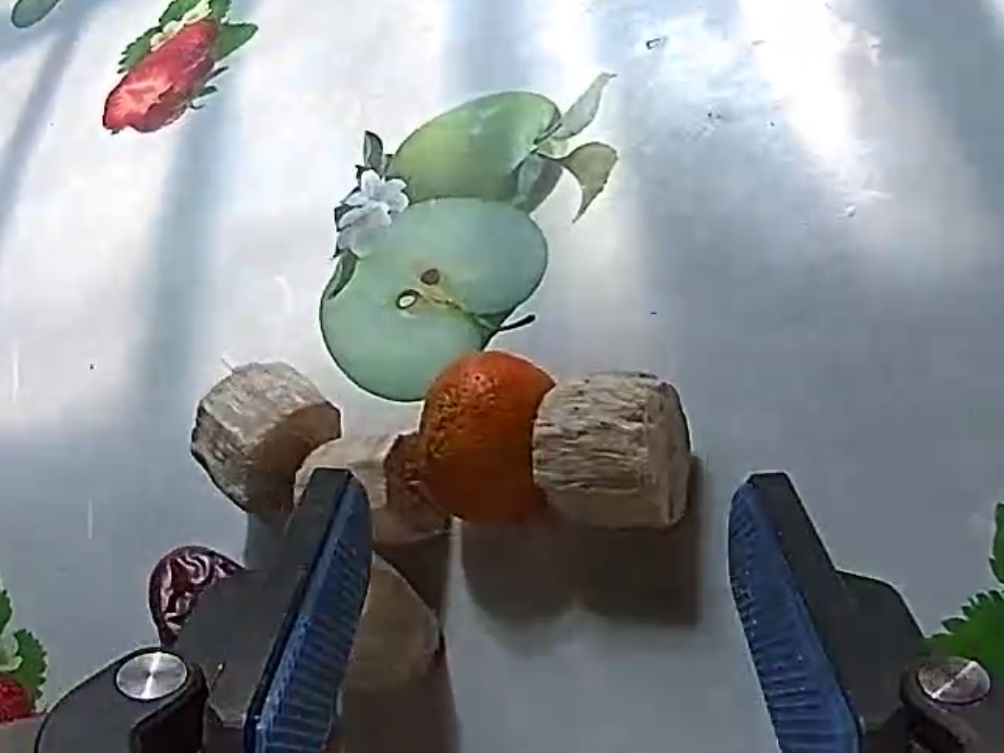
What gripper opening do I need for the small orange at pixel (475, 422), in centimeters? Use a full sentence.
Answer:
A grasp on the small orange at pixel (475, 422) requires a jaw opening of about 2.1 cm.
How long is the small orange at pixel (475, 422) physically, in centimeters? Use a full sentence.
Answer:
Along its longest axis, the small orange at pixel (475, 422) measures 3.3 cm.
